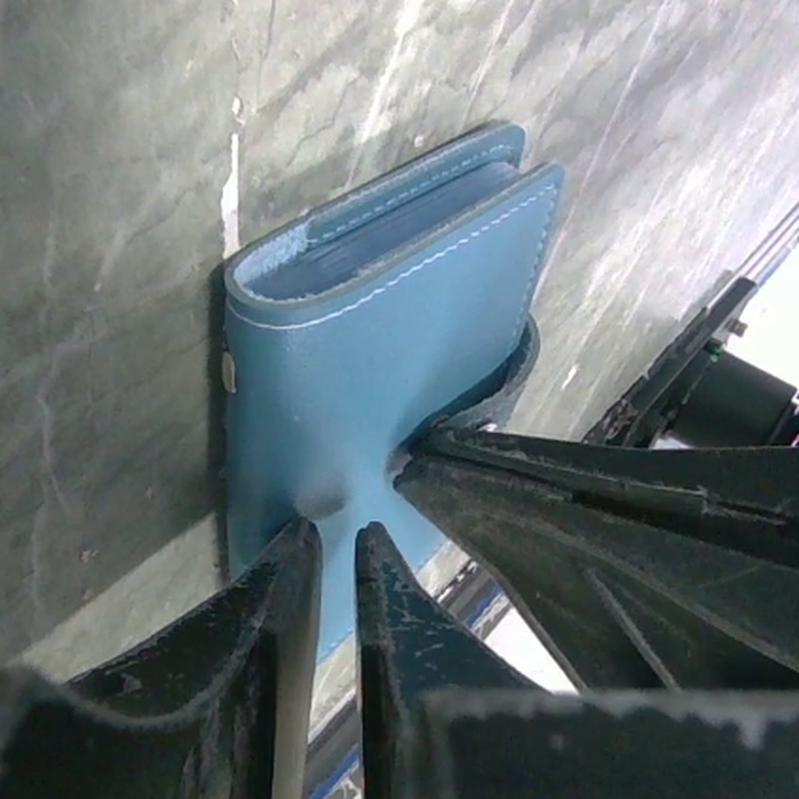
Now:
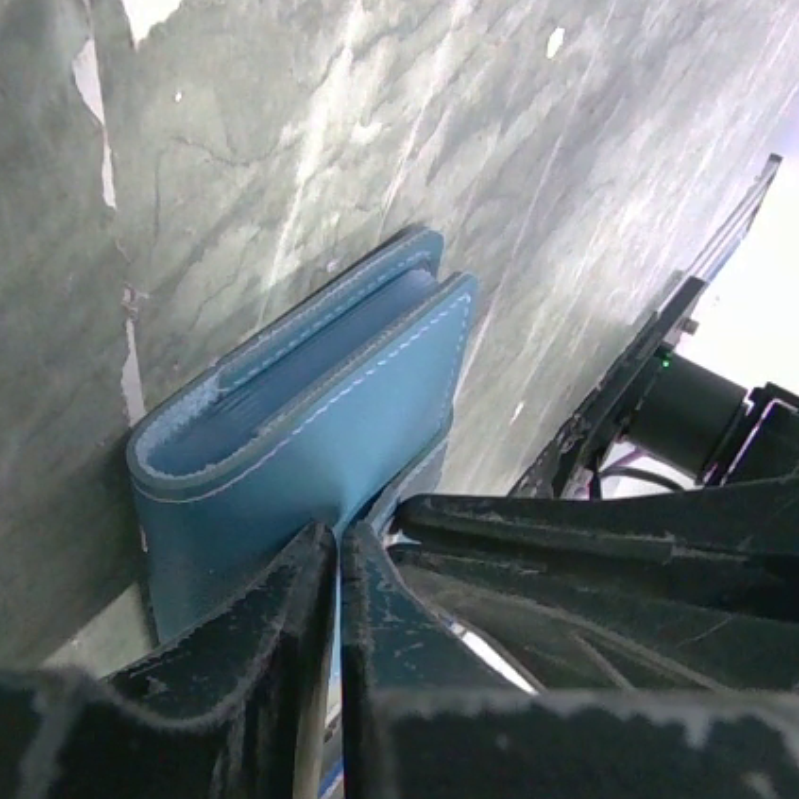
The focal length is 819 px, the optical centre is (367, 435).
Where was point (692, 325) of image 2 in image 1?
[740, 327]
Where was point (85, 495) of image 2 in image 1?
[176, 323]
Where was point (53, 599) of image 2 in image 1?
[136, 434]
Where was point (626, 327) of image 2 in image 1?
[677, 315]
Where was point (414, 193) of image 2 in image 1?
[499, 85]
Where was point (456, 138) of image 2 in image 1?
[541, 35]
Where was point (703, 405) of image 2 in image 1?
[751, 402]
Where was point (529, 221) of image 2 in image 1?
[600, 156]
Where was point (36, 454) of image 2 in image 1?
[138, 258]
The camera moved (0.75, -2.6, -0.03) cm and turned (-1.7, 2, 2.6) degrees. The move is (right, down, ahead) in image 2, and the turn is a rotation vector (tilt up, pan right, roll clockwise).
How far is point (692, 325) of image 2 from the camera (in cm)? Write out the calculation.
Match in image 1: (740, 327)
Lens distortion: small
With the camera's turn undone = (740, 327) rotated by (1.7, -2, -2.6) degrees = (702, 288)
Parallax in y = 288 - 325 = -37 px
Pixels from centre = 288 - 435 = -147 px
Depth = (focal length · move down - pixels from centre · move ahead) / parallax = (819 · (-2.6) - (-147) · (-0.03)) / (-37) = (-2129.4 - 4.41) / (-37) = -2133.81 / (-37) = 57.7 cm
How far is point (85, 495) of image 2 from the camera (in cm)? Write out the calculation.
Match in image 1: (176, 323)
Lens distortion: small
With the camera's turn undone = (176, 323) rotated by (1.7, -2, -2.6) degrees = (139, 307)
Parallax in y = 307 - 495 = -188 px
Pixels from centre = 307 - 435 = -128 px
Depth = (focal length · move down - pixels from centre · move ahead) / parallax = (819 · (-2.6) - (-128) · (-0.03)) / (-188) = (-2129.4 - 3.84) / (-188) = -2133.24 / (-188) = 11.3 cm
